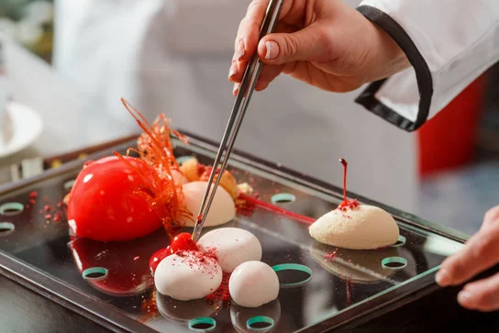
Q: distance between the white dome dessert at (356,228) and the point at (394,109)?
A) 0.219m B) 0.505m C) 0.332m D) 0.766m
A

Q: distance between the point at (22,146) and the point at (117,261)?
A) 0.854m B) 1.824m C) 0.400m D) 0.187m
C

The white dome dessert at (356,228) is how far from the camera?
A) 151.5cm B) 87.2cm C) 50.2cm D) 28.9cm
B

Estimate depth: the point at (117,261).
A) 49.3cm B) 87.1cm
B

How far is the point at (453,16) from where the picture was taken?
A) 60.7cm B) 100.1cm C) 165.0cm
B

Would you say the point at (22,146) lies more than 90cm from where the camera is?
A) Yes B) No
A

